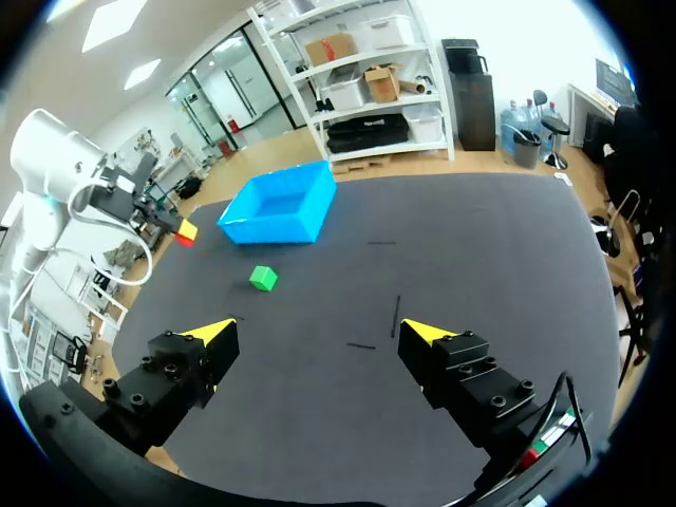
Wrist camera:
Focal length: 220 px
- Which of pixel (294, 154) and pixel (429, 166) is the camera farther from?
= pixel (294, 154)
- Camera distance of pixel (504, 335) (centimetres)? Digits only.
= 18
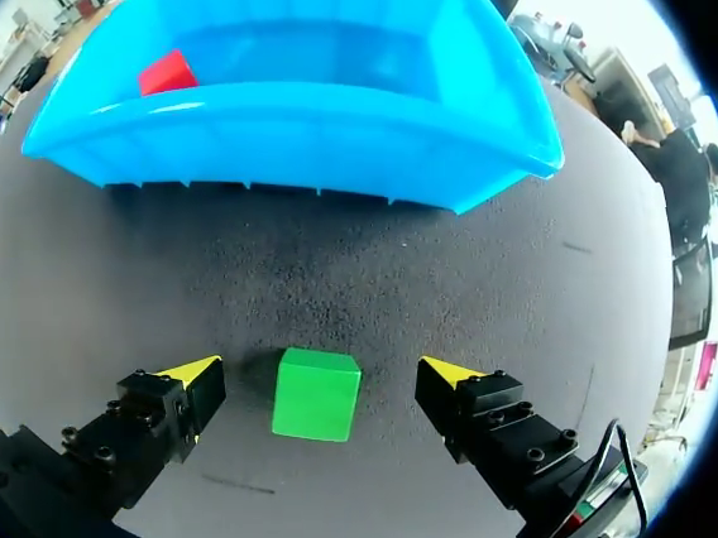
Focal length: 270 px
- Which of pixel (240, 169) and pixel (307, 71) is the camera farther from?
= pixel (307, 71)
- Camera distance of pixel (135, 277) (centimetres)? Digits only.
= 11
